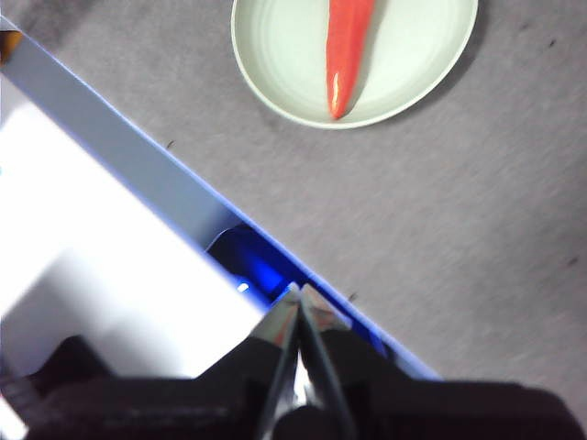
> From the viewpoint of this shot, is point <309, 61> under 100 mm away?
No
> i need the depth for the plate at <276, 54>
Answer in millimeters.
374 mm
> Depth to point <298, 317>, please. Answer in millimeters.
112 mm
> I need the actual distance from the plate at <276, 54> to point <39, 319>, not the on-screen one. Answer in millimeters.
333 mm
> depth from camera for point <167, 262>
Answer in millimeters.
370 mm
